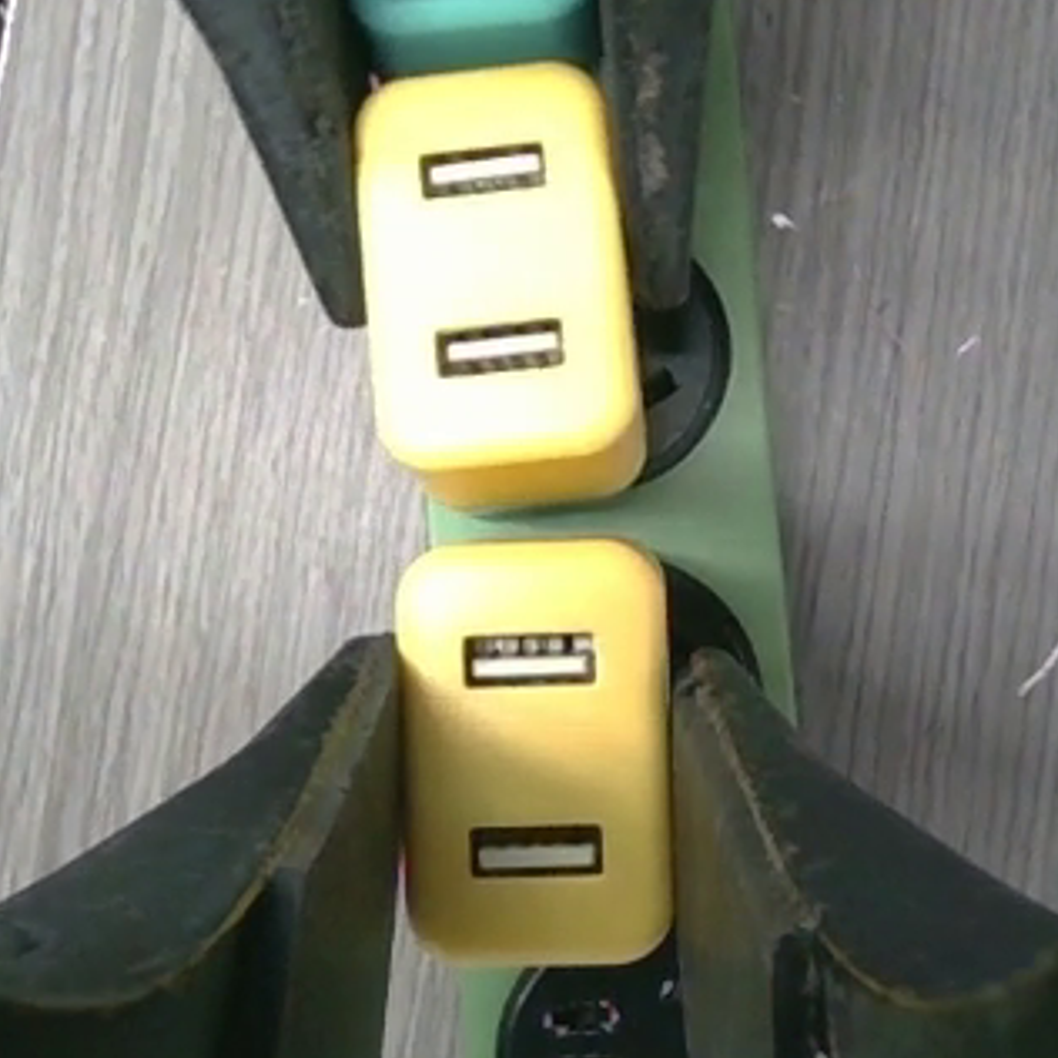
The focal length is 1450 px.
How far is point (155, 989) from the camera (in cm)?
6.6
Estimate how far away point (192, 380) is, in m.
0.226
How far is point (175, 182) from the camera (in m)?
0.228
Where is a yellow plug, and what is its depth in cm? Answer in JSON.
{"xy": [523, 617], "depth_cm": 13.5}
